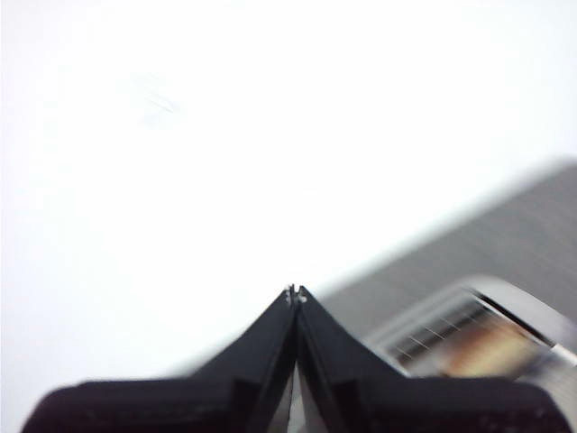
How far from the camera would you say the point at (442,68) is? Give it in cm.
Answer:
81.8 centimetres
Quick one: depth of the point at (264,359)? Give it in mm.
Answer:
86 millimetres
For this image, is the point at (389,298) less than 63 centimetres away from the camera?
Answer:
no
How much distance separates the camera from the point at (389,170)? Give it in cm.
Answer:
86.3 centimetres
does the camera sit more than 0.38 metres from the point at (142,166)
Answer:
yes
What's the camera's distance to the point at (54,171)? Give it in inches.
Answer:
24.6 inches
